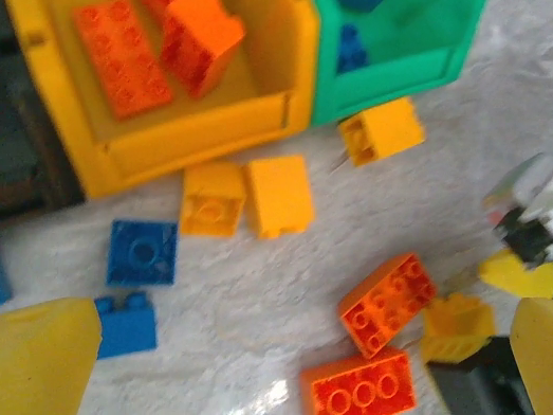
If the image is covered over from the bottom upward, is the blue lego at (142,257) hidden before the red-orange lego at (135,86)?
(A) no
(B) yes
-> B
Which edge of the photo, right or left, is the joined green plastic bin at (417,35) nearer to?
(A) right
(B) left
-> A
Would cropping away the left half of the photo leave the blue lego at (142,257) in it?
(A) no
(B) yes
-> A
